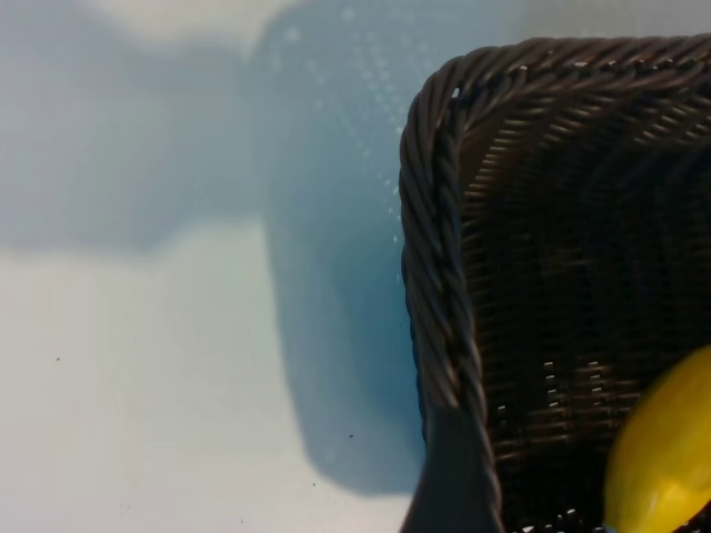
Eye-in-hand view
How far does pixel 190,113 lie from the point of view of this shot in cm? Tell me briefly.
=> 21.0 centimeters or so.
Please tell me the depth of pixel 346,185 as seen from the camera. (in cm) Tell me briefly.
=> About 22.5 centimeters from the camera.
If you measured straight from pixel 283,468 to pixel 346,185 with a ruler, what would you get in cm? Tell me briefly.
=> They're about 10.8 centimeters apart.
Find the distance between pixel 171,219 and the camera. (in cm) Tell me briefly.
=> 20.5 centimeters, roughly.
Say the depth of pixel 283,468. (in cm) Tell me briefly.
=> 20.9 centimeters.
